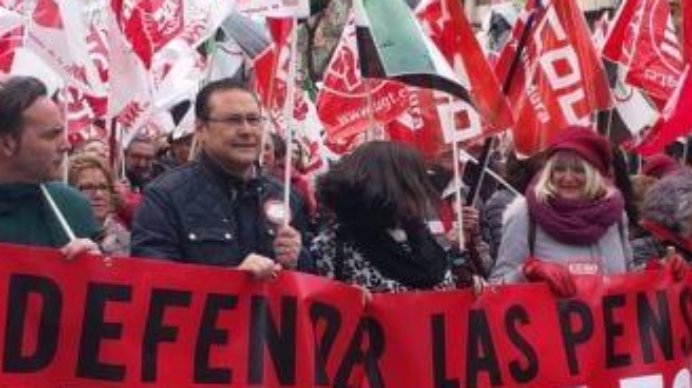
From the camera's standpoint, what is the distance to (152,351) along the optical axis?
3.81 meters

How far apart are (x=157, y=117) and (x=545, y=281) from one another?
21.3ft

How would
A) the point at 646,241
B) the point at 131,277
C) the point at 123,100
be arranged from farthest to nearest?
the point at 123,100
the point at 646,241
the point at 131,277

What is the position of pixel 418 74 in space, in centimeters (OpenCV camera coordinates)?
(29, -47, 531)

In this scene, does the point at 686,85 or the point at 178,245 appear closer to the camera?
the point at 178,245

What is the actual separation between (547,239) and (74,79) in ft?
10.7

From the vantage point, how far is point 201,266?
158 inches

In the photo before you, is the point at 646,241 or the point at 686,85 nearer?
the point at 646,241

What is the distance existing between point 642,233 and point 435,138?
2.49 metres

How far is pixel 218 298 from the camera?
3949 millimetres

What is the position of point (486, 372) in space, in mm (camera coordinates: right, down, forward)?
(468, 595, 4449)

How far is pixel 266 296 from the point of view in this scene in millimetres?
4015

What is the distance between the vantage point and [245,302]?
13.1ft

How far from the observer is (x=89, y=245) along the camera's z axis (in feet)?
12.2

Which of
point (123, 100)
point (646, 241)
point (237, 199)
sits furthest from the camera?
point (123, 100)

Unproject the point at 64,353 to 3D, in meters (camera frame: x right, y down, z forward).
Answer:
(-0.76, 0.43, 3.69)

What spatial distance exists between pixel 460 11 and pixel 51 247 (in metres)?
3.58

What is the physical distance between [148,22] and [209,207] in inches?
229

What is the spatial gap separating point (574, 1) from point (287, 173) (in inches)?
150

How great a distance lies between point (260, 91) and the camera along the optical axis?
1112 centimetres

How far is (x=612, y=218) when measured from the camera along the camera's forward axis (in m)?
5.12

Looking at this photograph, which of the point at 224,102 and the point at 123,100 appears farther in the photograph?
the point at 123,100

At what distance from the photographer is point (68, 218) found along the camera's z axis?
14.0ft
